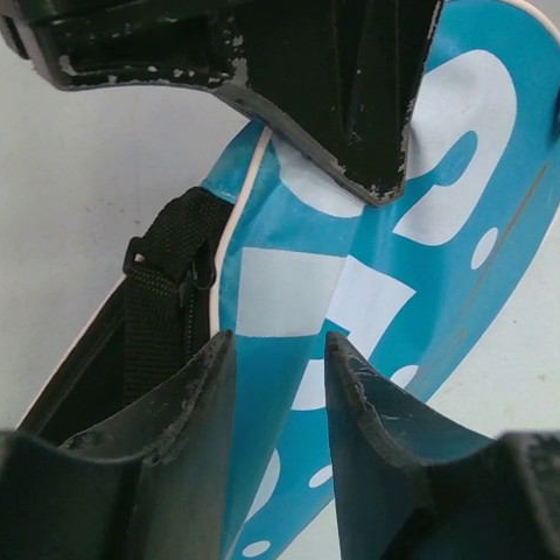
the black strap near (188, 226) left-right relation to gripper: Left.
